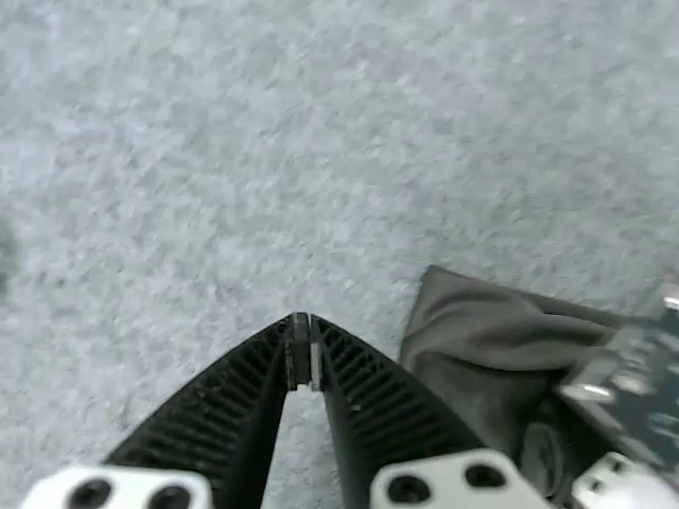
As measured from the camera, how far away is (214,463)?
0.080 metres

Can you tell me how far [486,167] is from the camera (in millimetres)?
238

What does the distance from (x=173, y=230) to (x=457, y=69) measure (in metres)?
0.154

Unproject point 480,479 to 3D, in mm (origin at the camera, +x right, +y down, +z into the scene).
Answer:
(24, 36, 76)

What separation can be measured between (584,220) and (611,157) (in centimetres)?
3.4

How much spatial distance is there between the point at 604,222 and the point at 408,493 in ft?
0.736

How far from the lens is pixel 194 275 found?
0.224 m

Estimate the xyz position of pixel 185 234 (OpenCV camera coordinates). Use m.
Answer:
(-0.065, -0.007, 0.221)

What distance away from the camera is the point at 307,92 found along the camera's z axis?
0.223 m

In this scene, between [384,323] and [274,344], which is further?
[384,323]

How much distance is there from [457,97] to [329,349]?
16.5 centimetres

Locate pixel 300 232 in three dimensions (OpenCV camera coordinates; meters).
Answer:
(-0.013, -0.008, 0.228)

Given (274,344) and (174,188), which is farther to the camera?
(174,188)

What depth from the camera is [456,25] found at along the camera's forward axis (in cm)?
23.0

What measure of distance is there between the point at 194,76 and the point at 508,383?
0.656ft

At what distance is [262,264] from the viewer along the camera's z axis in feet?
0.746

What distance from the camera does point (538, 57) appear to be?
9.29 inches

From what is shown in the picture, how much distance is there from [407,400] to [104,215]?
173 mm

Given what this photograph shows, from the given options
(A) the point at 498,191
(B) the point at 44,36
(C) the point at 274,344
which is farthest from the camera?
(A) the point at 498,191

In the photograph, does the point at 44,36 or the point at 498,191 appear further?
the point at 498,191

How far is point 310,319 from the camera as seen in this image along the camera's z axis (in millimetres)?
131

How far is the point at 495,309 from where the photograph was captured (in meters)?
0.223

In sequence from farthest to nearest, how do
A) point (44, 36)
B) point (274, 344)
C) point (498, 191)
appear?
point (498, 191) → point (44, 36) → point (274, 344)
